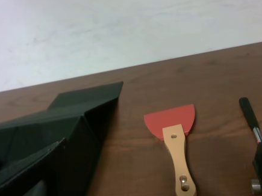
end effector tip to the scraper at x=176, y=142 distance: 0.217 m
